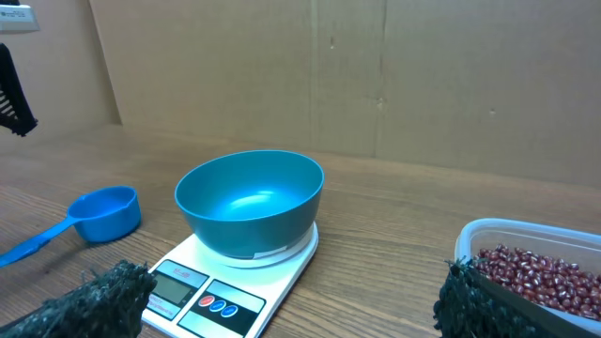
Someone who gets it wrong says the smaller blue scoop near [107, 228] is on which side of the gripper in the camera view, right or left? right
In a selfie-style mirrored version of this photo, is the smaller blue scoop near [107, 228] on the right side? yes
